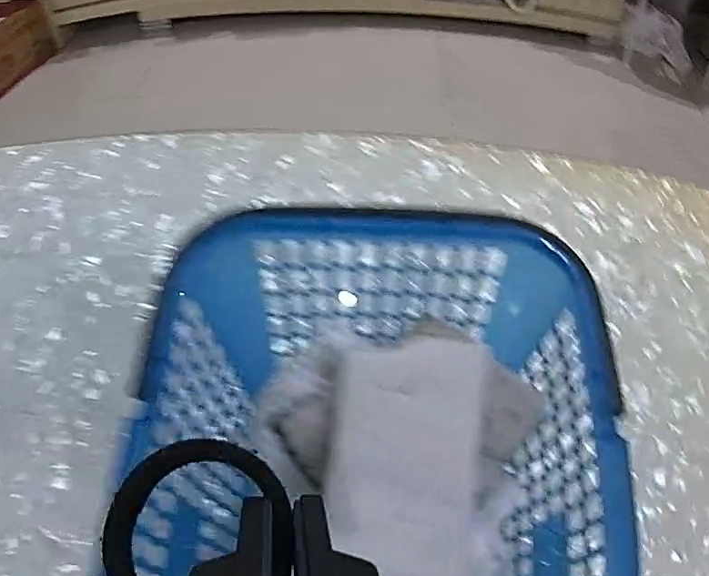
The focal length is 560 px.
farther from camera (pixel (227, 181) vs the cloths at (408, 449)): pixel (227, 181)
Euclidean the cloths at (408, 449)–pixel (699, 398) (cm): 24.4
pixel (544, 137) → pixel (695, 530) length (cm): 104.3
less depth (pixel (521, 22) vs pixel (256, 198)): pixel (256, 198)
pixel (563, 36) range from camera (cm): 145.8
